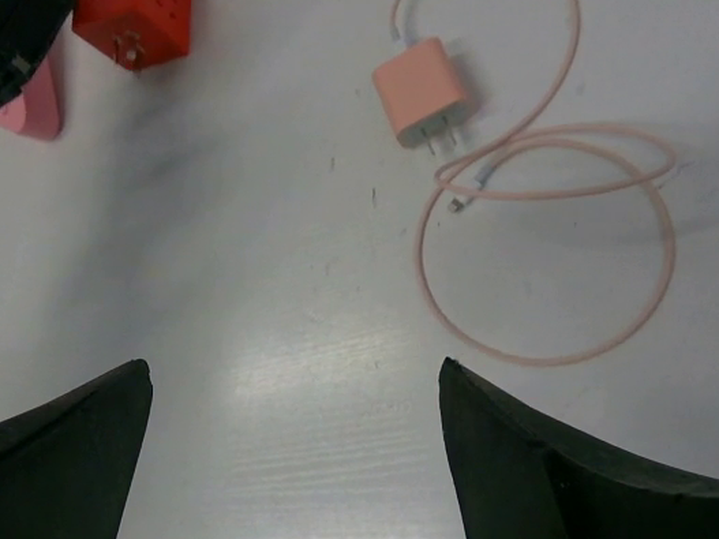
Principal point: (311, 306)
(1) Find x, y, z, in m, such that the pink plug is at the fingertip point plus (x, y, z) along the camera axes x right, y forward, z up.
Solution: (0.064, 0.138, 0.132)
